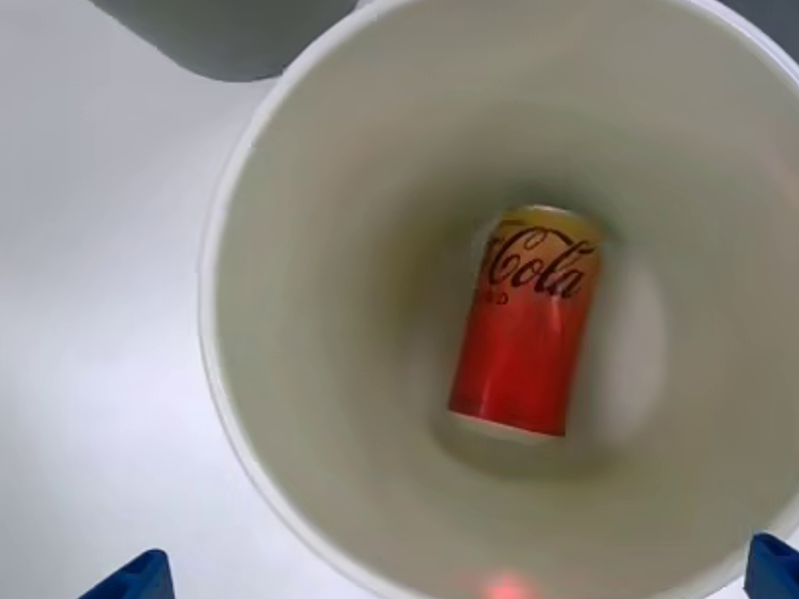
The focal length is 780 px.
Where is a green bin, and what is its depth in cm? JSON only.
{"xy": [352, 454], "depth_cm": 31.3}
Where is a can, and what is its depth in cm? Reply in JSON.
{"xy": [529, 319], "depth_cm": 39.5}
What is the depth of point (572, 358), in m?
0.41
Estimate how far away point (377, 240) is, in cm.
36.4
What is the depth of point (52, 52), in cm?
53.4
